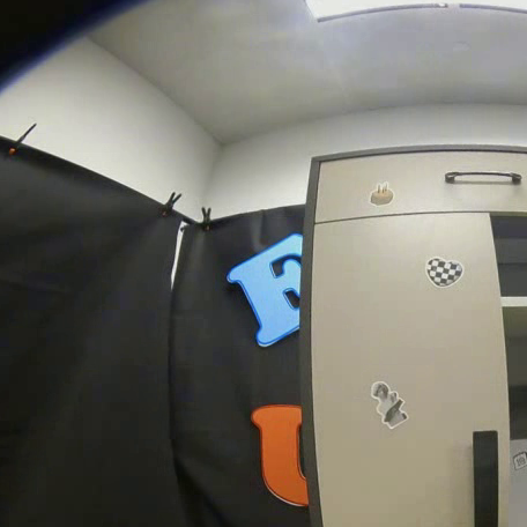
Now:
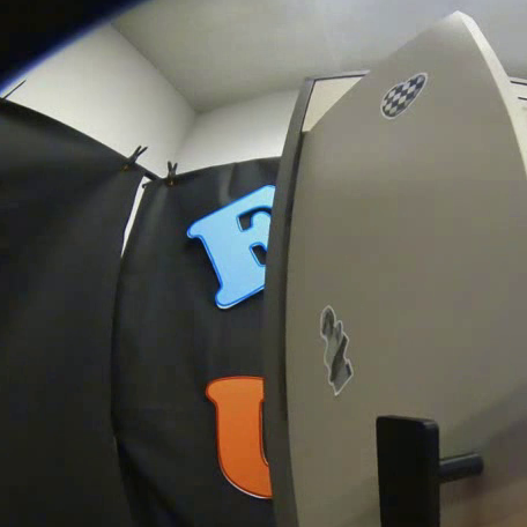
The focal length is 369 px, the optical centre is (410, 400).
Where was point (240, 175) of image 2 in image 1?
[270, 222]
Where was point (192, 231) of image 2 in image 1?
[231, 276]
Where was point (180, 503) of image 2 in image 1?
[229, 509]
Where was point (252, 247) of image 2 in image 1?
[286, 292]
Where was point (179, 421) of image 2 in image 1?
[228, 441]
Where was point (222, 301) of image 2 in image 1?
[262, 340]
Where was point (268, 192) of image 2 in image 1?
[296, 241]
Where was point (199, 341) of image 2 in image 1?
[244, 374]
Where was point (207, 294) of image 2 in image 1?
[249, 333]
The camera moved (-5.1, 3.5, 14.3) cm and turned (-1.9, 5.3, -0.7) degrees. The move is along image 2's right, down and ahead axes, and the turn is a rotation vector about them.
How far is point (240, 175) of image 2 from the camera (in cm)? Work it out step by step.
In image 1: (270, 222)
Lens distortion: too large to triangulate
Depth by eye ≈ 70.6 cm
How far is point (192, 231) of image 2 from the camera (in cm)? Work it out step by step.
In image 1: (231, 276)
Lens distortion: too large to triangulate
Depth by eye ≈ 68.7 cm
